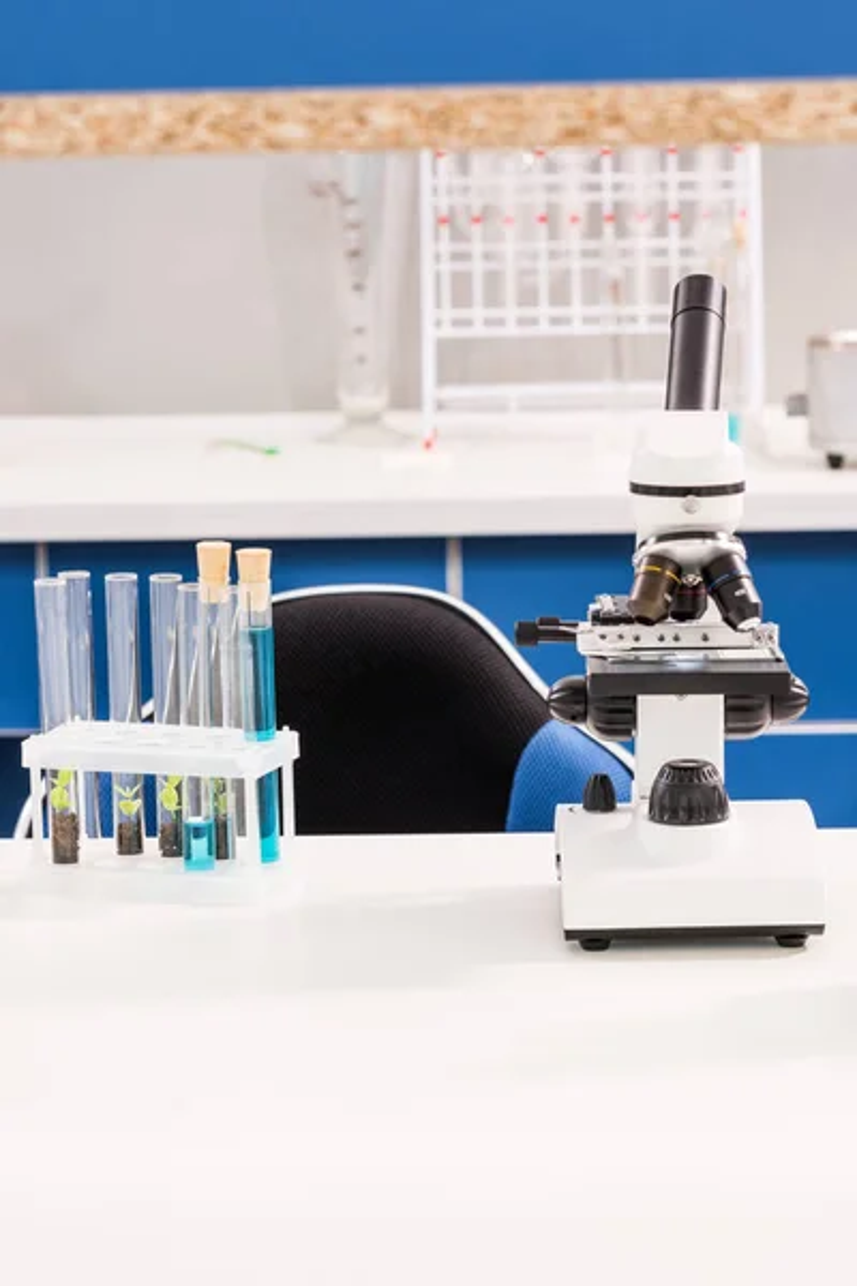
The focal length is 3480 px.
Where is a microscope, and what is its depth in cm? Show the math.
Pixel: (684, 695)
Opposite edges: (684, 933), (690, 277)
Size in the image = √((690 − 684)² + (933 − 277)²) = 656 px
Physical size ≈ 30.8 cm
Depth = focal length × physical size / size in the image = 3480 × 30.8 / 656 = 163.4 cm
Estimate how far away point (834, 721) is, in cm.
278.2
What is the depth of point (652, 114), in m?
1.566
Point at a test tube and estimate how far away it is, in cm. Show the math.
Pixel: (260, 682)
Opposite edges: (251, 549), (271, 860)
Size in the image = √((271 − 251)² + (860 − 549)²) = 312 px
Physical size ≈ 15.3 cm
Depth = focal length × physical size / size in the image = 3480 × 15.3 / 312 = 170.7 cm
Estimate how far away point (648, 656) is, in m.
1.640
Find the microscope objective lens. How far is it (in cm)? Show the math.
Pixel: (733, 590)
Opposite edges: (718, 558), (748, 629)
Size in the image = √((748 − 718)² + (629 − 558)²) = 77 px
Physical size ≈ 3.5 cm
Depth = focal length × physical size / size in the image = 3480 × 3.5 / 77 = 158.2 cm
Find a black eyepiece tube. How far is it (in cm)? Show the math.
Pixel: (697, 346)
Opposite edges: (690, 410), (701, 275)
Size in the image = √((701 − 690)² + (410 − 275)²) = 135 px
Physical size ≈ 6.6 cm
Depth = focal length × physical size / size in the image = 3480 × 6.6 / 135 = 170.1 cm
